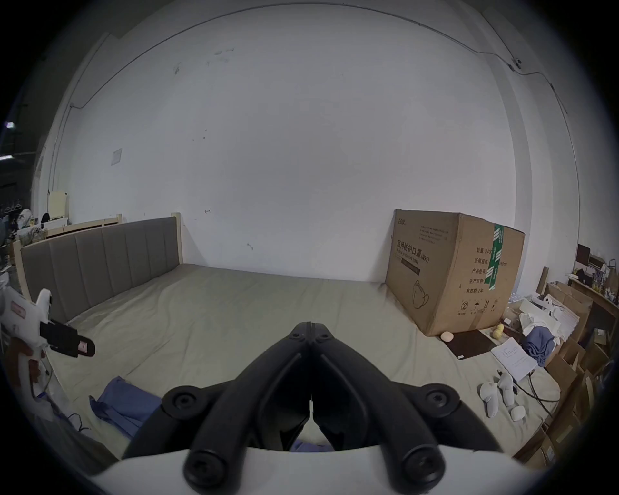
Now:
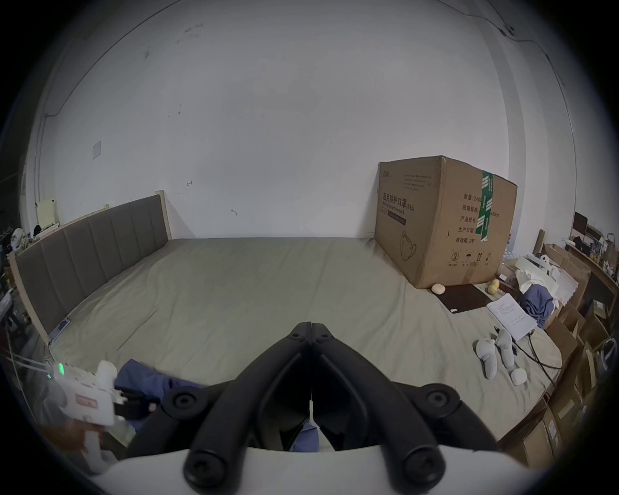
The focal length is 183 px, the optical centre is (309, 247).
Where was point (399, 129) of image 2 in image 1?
[416, 177]
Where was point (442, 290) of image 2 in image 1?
[450, 337]
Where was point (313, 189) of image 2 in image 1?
[330, 232]
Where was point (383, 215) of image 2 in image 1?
[397, 262]
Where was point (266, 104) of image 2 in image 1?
[291, 142]
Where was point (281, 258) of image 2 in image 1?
[296, 300]
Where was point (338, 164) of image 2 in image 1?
[356, 209]
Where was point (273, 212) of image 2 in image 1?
[289, 251]
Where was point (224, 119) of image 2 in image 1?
[249, 152]
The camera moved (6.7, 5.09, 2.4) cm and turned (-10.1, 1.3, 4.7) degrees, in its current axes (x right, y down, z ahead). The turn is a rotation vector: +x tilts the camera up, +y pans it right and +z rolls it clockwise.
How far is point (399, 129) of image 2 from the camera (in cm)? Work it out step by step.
Match in image 1: (416, 177)
Lens distortion: too large to triangulate
Depth by eye ≈ 91.8 cm
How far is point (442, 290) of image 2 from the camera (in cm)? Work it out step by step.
Match in image 1: (450, 337)
Lens distortion: too large to triangulate
Depth by eye ≈ 56.6 cm
